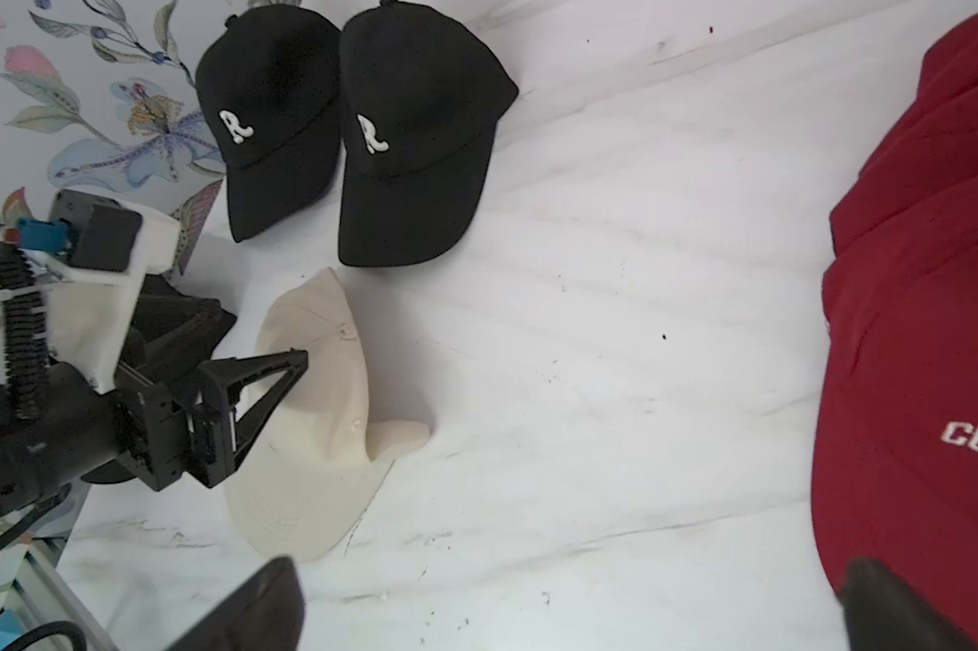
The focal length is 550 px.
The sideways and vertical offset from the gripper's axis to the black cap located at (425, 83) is 12 centimetres to the left and 2 centimetres up.
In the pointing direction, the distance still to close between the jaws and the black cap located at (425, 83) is 40 centimetres.
